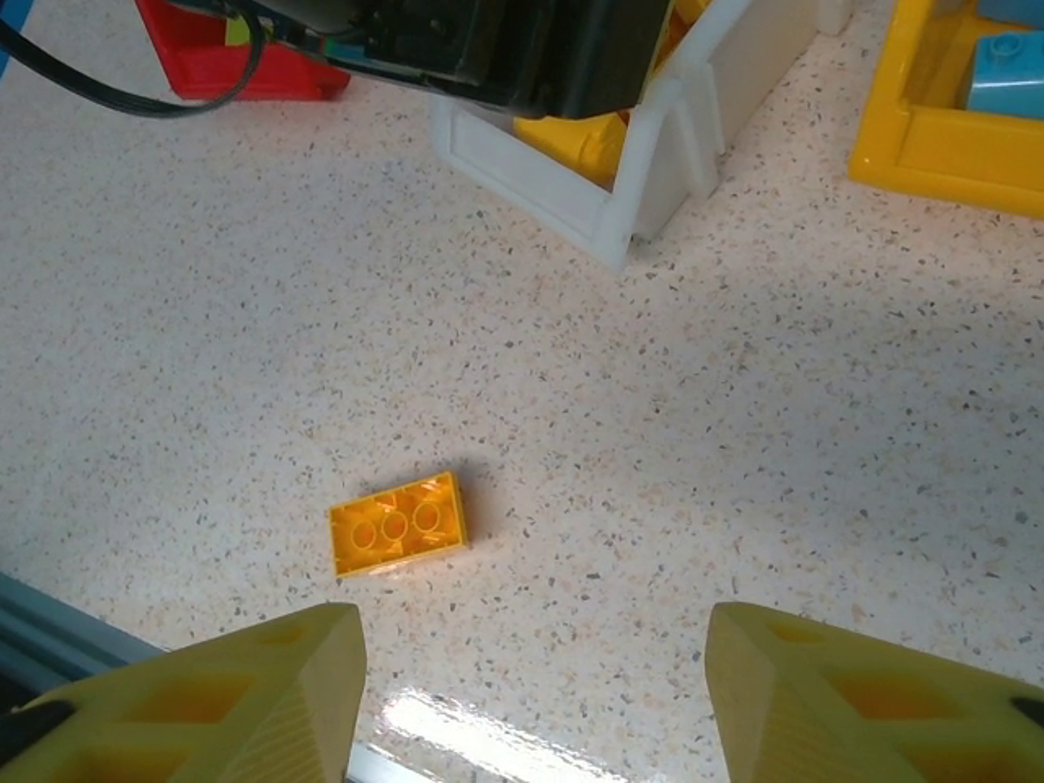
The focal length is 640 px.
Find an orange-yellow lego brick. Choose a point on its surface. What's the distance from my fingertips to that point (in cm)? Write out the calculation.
Where the fingertips would meet: at (534, 635), depth ≈ 9.3 cm
Orange-yellow lego brick: at (415, 521), depth ≈ 27.0 cm
Ahead = object depth - fingertip depth = 27.0 - 9.3 = 17.7 cm
Right of the fingertips ≈ -4.8 cm
Down from the fingertips ≈ 1.7 cm
Straight-line distance = √(ahead² + right² + down²) = √(17.7² + (-4.8)² + 1.7²) = 18.4 cm
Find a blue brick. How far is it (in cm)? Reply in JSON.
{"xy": [1008, 61], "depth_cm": 21.6}
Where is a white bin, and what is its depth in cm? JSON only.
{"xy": [741, 48], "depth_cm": 22.6}
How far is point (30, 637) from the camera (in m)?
0.37
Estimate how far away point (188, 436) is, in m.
0.36
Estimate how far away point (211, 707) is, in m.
0.07
